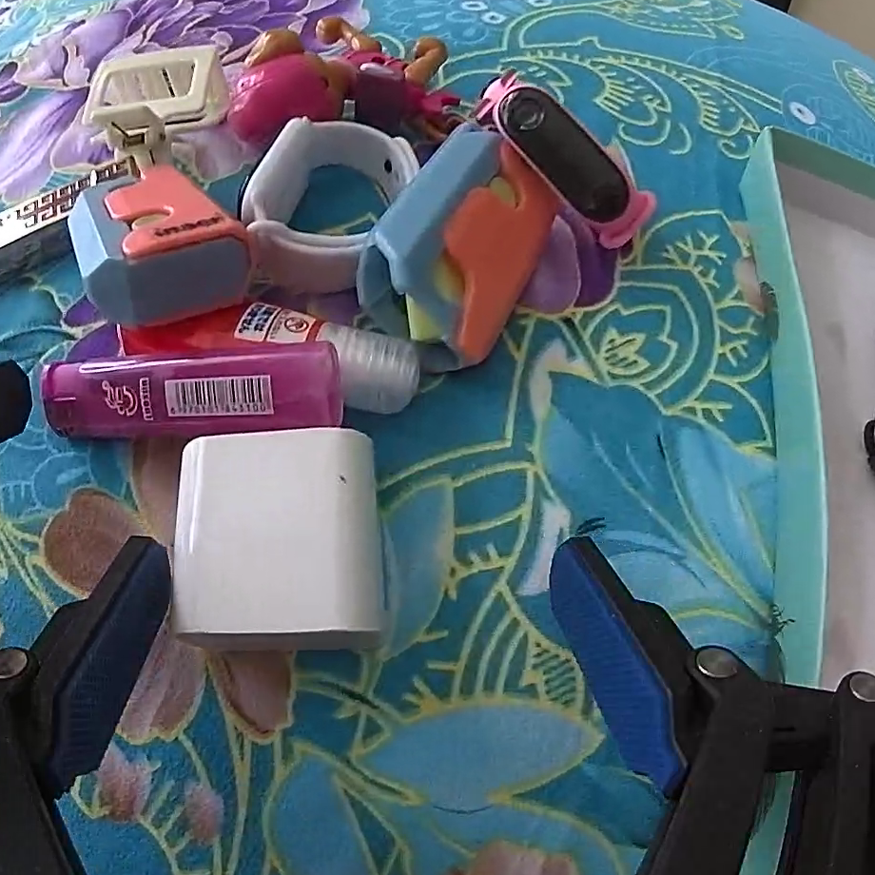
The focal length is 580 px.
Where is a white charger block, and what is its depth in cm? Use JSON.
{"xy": [279, 536], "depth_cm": 10.7}
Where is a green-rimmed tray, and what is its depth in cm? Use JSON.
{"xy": [795, 371], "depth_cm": 11.5}
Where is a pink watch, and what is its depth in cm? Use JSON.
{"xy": [569, 165], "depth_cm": 13.9}
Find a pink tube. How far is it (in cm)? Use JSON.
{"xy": [198, 394], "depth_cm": 12.6}
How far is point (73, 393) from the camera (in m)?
0.135
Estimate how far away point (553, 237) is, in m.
0.170
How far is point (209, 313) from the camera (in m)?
0.138
